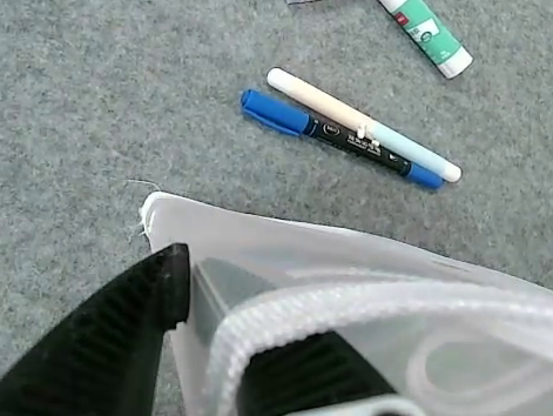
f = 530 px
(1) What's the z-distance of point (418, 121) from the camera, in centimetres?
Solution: It's roughly 32.5 centimetres from the lens.
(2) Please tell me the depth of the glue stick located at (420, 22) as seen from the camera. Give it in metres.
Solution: Depth: 0.318 metres.
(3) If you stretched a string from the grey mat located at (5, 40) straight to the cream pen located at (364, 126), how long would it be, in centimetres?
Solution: Looks like 19.1 centimetres.
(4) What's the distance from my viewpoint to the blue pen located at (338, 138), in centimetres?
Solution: It's roughly 30.1 centimetres from the lens.
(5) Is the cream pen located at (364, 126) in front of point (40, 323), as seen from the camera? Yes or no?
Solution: no
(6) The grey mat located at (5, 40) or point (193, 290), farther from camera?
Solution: The grey mat located at (5, 40) is further.
